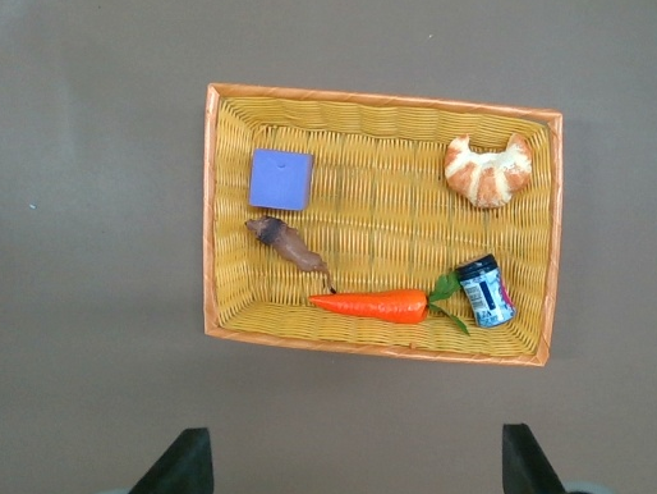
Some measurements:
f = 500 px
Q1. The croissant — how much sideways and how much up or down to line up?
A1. Right by 12.3cm; up by 9.5cm

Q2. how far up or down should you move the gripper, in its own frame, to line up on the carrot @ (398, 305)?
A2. Down by 5.1cm

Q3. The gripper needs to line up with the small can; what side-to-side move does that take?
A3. Right by 11.7cm

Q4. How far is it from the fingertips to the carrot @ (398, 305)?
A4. ~42.3cm

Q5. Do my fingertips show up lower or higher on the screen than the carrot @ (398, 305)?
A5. Lower

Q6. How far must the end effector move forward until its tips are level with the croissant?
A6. ~40.1cm

